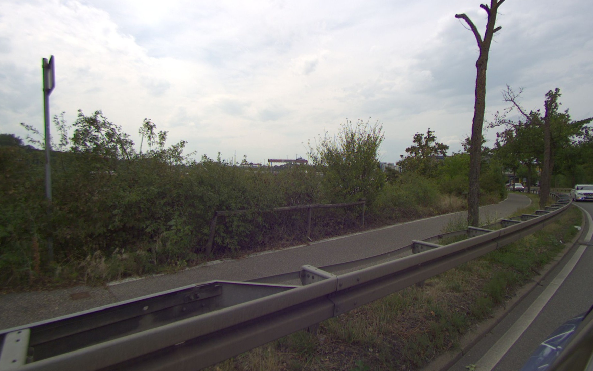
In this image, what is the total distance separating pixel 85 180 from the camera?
4.92 metres

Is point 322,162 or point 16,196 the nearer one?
point 16,196

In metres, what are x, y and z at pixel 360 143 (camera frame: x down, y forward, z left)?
(-1.20, 9.85, -1.90)

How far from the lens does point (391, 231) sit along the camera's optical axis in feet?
28.5

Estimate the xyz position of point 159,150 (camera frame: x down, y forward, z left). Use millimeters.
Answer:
(-633, 6083, 2536)

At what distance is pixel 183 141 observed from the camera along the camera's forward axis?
269 inches

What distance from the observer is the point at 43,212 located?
3931 millimetres

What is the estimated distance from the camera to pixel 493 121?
17048mm

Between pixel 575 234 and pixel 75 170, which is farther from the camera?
pixel 575 234

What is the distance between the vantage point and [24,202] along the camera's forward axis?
13.9ft

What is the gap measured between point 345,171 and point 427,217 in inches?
163

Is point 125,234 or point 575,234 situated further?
point 575,234

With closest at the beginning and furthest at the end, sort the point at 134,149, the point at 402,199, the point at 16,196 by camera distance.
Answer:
1. the point at 16,196
2. the point at 134,149
3. the point at 402,199

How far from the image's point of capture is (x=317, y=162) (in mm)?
9172

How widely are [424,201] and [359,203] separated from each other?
21.6 ft

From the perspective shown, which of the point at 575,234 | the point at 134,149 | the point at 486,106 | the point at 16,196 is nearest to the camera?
the point at 16,196

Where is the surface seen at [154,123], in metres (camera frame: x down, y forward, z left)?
(-1.26, 6.94, 3.00)

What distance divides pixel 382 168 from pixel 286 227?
475 centimetres

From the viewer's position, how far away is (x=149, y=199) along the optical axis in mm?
4991

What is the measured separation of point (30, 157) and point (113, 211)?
4.16ft

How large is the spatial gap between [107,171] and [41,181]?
0.92 meters

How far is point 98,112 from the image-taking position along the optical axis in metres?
5.18

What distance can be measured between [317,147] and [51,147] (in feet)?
21.5
